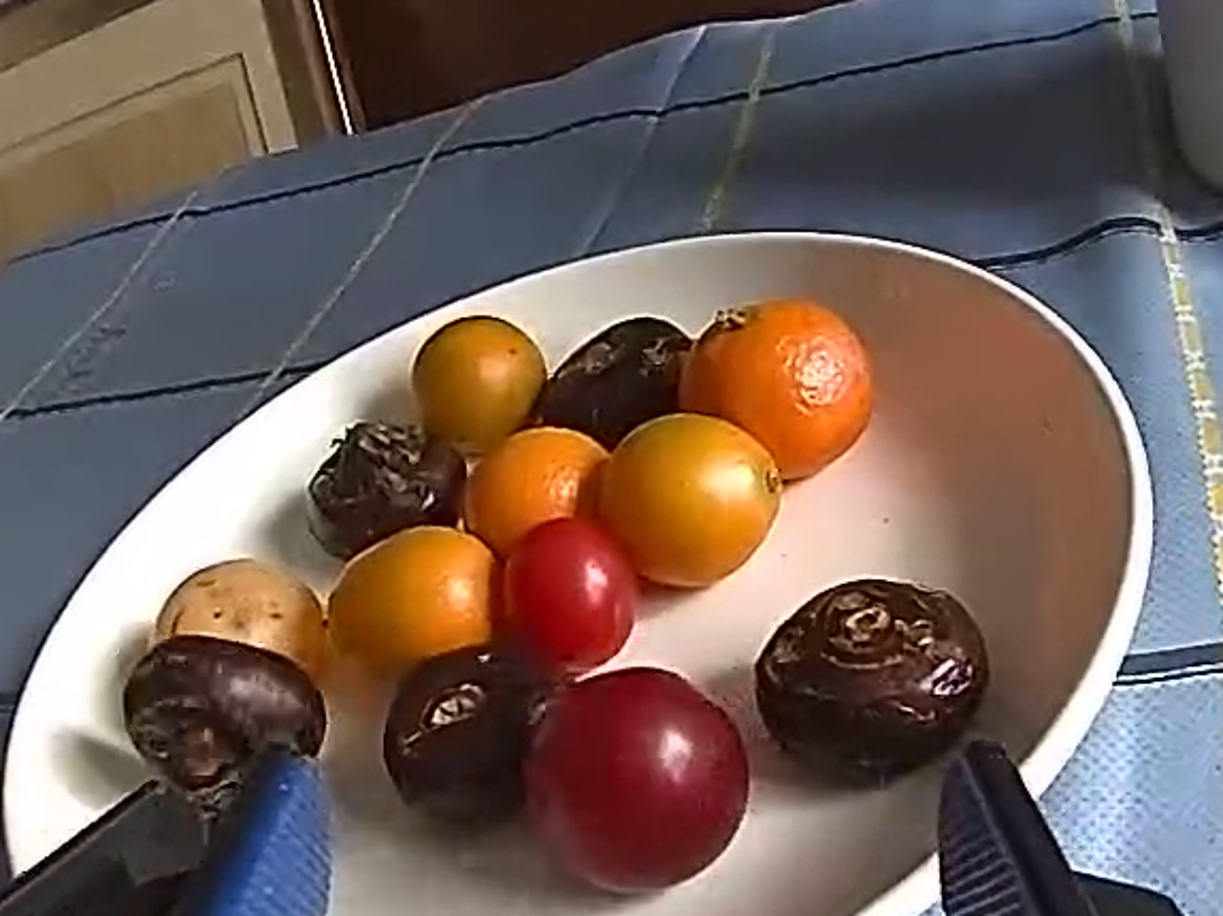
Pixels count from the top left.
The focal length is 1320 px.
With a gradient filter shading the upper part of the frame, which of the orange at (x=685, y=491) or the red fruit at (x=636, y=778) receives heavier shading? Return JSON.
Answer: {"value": "the orange"}
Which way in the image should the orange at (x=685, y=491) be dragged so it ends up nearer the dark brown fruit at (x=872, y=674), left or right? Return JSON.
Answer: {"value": "right"}
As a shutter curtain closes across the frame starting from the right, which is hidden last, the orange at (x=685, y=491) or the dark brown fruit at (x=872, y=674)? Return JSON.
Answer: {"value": "the orange"}
